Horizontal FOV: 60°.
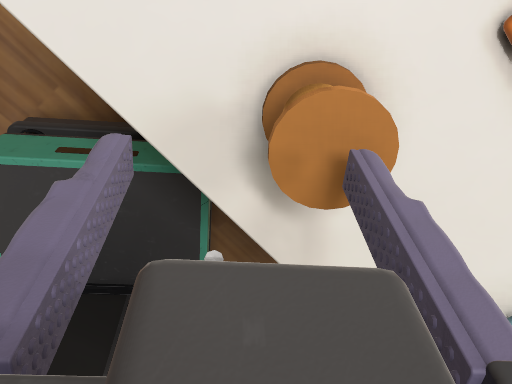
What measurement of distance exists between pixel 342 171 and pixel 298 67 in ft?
0.19

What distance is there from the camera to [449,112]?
234mm

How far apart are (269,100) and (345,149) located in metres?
0.05

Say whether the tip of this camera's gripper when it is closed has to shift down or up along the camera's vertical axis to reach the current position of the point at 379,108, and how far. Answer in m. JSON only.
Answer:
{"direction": "up", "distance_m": 0.022}

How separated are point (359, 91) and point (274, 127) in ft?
0.12

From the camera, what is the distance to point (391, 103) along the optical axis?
23.0cm

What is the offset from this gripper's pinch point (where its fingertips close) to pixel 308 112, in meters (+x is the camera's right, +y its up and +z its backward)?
(0.027, 0.021, -0.010)

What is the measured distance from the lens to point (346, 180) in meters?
0.17

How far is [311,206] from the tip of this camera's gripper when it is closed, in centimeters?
4.8

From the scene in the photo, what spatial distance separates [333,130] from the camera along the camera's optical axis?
0.599 ft

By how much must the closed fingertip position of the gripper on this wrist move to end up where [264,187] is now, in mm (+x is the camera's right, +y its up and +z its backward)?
(10, -9, -83)

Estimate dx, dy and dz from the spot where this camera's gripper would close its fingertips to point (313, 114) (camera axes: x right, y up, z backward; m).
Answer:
(0.029, 0.020, -0.011)

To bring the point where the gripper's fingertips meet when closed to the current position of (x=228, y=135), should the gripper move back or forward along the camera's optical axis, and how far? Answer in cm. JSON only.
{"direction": "forward", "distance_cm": 6.7}

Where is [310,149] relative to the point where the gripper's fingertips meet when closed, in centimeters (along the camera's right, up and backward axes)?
(2.9, 0.6, -1.8)

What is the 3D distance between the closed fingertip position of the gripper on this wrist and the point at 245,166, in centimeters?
7.6

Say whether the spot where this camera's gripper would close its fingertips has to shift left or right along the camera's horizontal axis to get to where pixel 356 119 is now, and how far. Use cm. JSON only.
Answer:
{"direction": "right", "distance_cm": 4.7}

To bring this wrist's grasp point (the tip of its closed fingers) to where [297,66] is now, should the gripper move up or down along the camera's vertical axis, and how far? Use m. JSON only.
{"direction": "up", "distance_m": 0.050}

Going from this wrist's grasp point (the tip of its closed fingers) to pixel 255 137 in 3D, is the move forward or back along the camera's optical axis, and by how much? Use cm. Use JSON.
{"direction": "forward", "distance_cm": 6.8}

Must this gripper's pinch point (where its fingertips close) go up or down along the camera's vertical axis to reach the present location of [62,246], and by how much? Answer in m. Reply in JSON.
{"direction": "down", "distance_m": 0.024}

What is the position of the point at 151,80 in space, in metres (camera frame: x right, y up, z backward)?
(-0.052, 0.055, -0.219)
